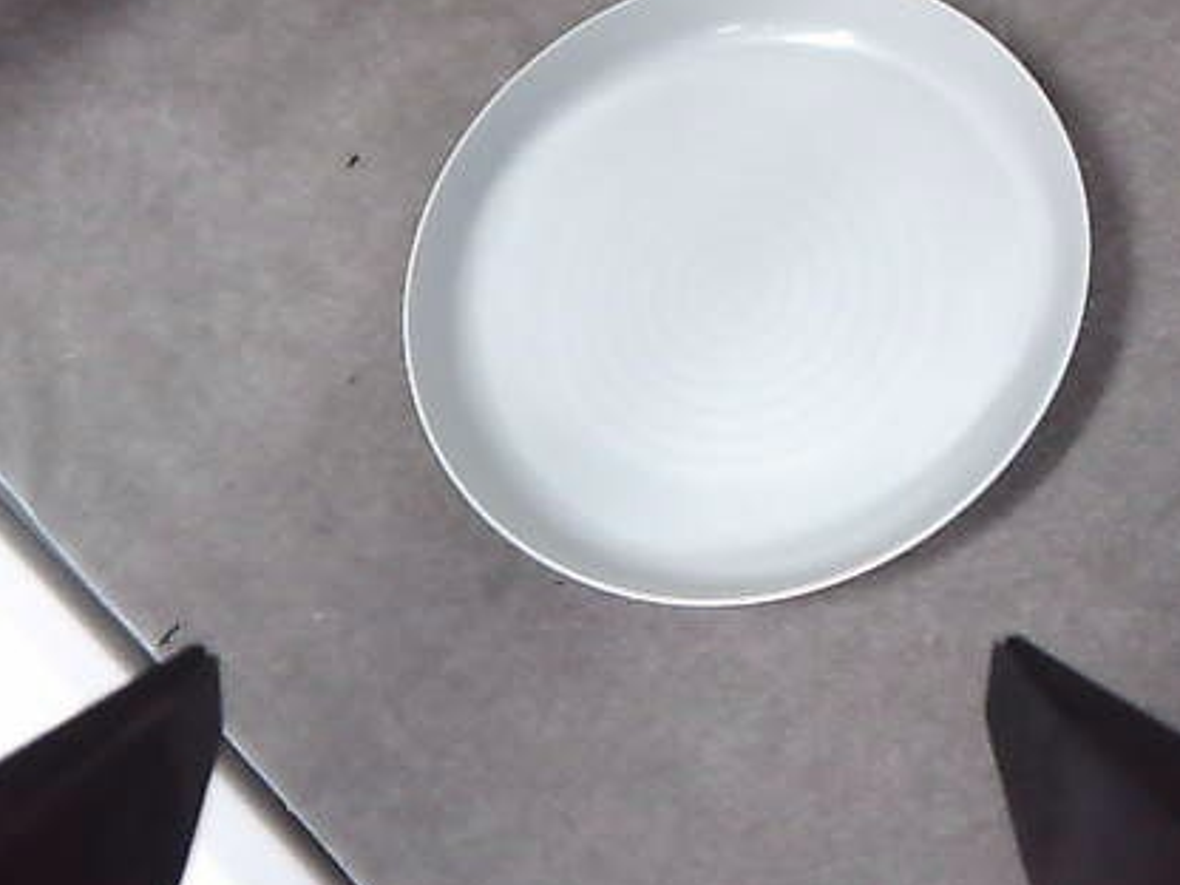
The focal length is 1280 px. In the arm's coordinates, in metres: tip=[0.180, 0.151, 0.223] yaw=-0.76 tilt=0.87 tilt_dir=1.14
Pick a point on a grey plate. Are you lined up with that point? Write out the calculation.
Grey plate: at (753, 282)
Going straight down, the gripper lands at: (907, 856)
Error right in the picture ≈ -0.027 m
Error up in the picture ≈ 0.148 m
Picture right, in the arm's axes = (cos(yaw), sin(yaw)) = (cos(-0.76), sin(-0.76)) = (0.725, -0.689)
Picture up, in the arm's axes = (-sin(yaw), cos(yaw)) = (0.689, 0.725)
Move = error right × picture right + error up × picture up = -0.027 × (0.725, -0.689) + 0.148 × (0.689, 0.725) = (0.082, 0.126) m
New position = tip + move = (0.180, 0.151) + (0.082, 0.126) = (0.262, 0.277) m
Length of the move = √(0.082² + 0.126²) = 0.150 m
Lined up (within 0.02 m)? 0.150 ≥ 0.02, so no
